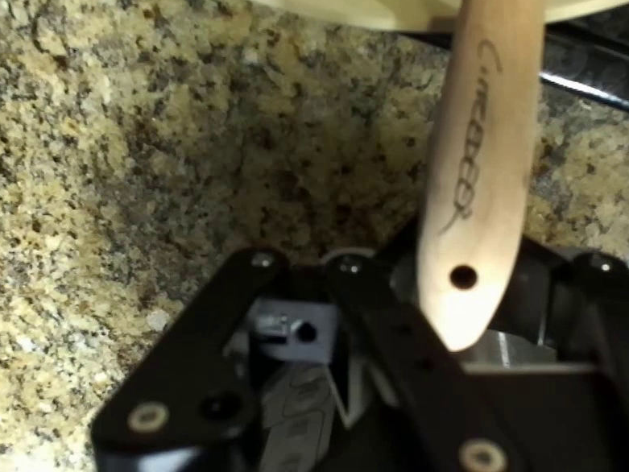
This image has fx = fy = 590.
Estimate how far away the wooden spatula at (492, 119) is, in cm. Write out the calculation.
Physical size ≈ 2.1 cm
Edges: (438, 112), (535, 126)
Apparent size = √((535 − 438)² + (126 − 112)²) = 98 px
Distance from the camera = focal length × physical size / apparent size = 590 × 2.1 / 98 = 12.6 cm
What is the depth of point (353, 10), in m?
0.153
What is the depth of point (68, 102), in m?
0.305
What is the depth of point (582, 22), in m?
0.206
